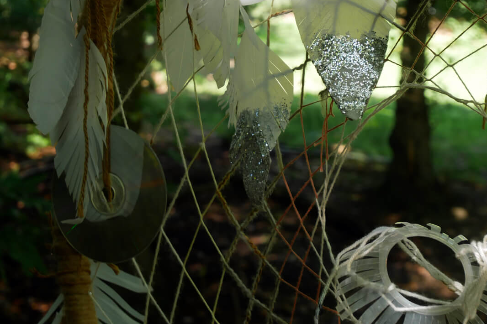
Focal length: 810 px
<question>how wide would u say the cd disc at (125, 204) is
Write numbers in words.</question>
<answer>One hundred fourteen millimetres</answer>
